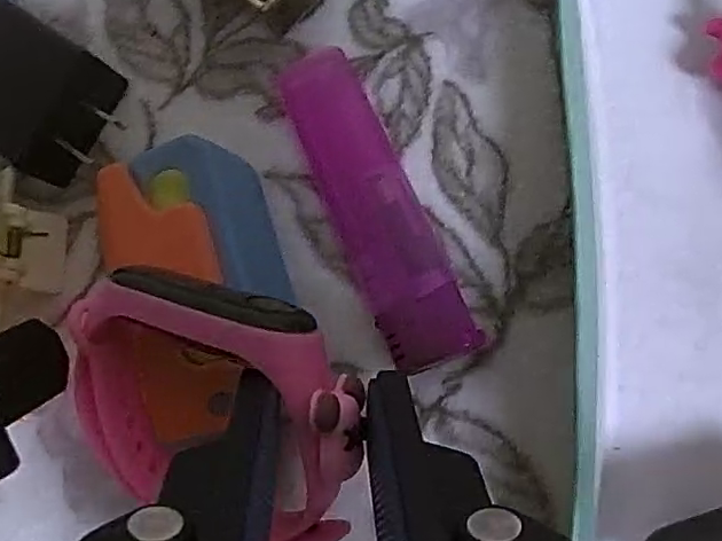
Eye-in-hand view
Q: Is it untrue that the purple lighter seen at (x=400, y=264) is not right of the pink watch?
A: yes
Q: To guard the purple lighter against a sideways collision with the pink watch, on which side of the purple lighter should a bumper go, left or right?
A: left
